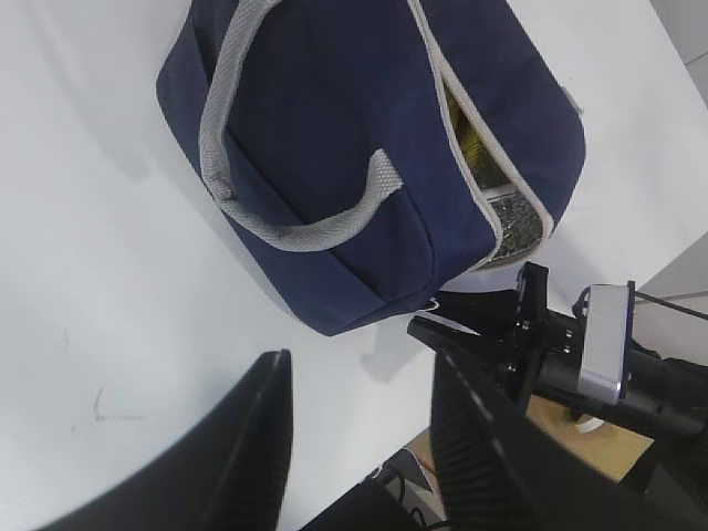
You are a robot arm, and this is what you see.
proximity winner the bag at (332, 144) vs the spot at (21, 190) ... The bag at (332, 144)
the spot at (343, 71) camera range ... 0.258 m
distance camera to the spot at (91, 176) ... 0.396 m
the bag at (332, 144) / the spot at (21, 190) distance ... 0.238 m
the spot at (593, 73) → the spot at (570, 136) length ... 0.365 m
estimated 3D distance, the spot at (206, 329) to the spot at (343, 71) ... 0.232 m
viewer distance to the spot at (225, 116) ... 0.284 m
